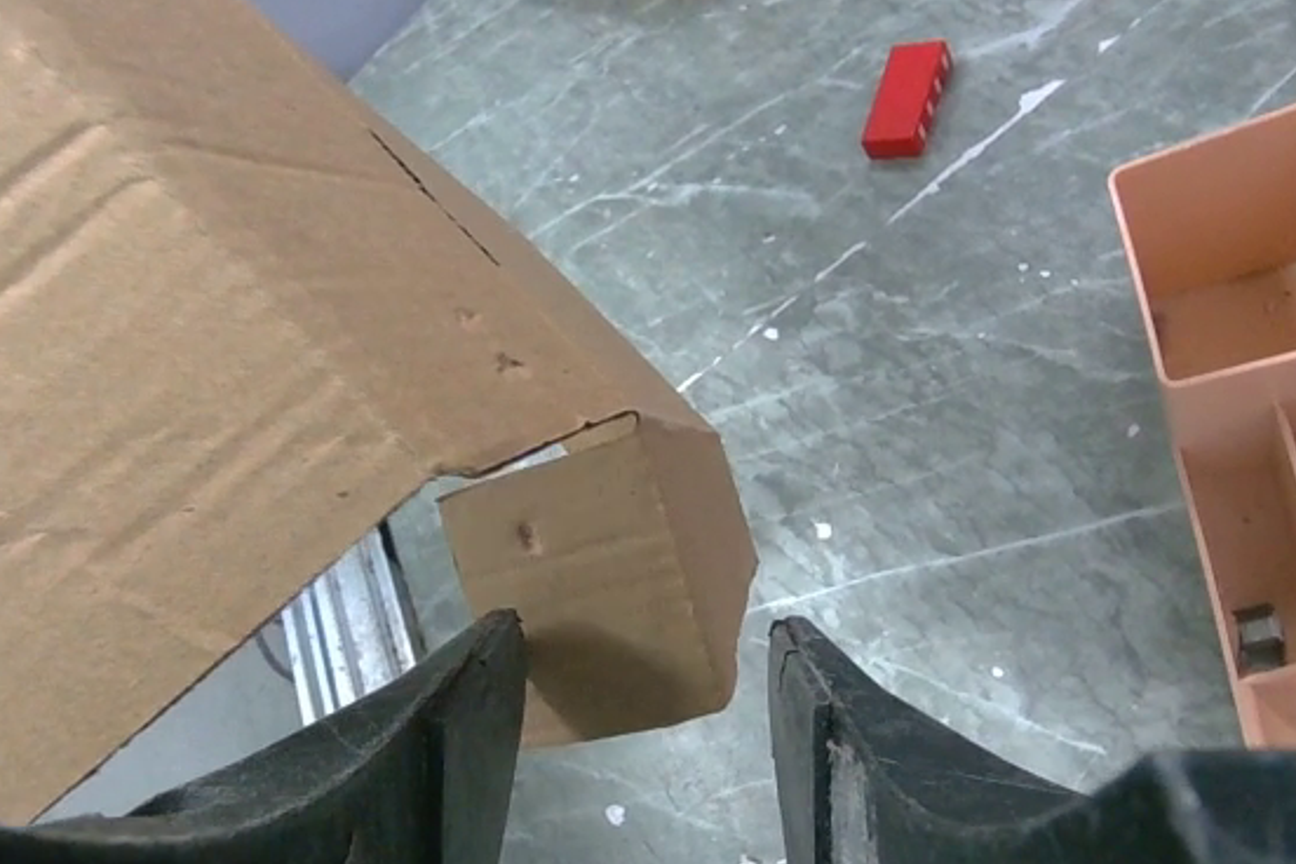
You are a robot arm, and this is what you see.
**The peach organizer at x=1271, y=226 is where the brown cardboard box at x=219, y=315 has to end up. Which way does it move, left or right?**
right

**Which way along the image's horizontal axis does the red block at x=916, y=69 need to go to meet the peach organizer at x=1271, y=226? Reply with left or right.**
right

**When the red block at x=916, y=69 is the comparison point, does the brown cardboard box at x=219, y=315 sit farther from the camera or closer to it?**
closer

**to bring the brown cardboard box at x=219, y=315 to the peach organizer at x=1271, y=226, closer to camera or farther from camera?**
farther

